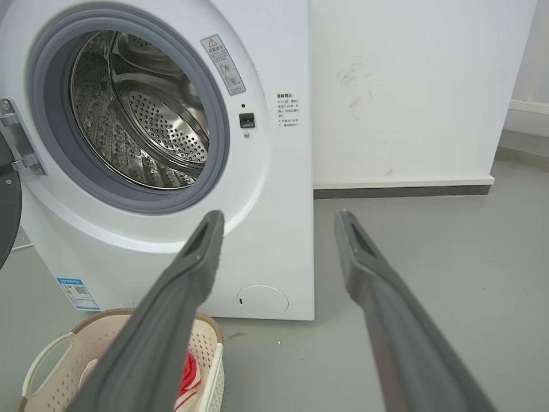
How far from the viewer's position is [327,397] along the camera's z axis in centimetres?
53.8

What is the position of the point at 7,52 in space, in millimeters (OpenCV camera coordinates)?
(-420, -242, 418)

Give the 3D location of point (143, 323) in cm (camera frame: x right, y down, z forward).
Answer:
(-3.1, 2.8, 6.6)

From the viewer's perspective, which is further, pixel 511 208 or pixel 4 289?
pixel 511 208

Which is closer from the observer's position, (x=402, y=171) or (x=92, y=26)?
(x=92, y=26)

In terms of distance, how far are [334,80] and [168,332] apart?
3.221ft

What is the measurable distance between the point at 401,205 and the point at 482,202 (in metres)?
0.29

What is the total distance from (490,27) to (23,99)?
1.16m

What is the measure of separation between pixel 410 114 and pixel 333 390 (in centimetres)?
85.2

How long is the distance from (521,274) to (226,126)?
846 mm

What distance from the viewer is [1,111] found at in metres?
0.46

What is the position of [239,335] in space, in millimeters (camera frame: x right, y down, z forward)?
(-85, 307, 669)

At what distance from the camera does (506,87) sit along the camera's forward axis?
872 mm

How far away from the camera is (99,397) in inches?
2.07

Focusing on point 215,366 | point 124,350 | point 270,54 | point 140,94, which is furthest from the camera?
point 140,94

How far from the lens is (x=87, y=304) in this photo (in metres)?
0.71

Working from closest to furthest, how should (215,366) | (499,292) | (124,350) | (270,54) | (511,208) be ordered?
(124,350) → (270,54) → (215,366) → (499,292) → (511,208)

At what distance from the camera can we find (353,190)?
1113mm

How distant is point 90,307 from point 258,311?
0.44 metres

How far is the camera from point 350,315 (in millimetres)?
689

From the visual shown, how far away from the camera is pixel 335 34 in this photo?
84.7cm

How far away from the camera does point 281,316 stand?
653 mm
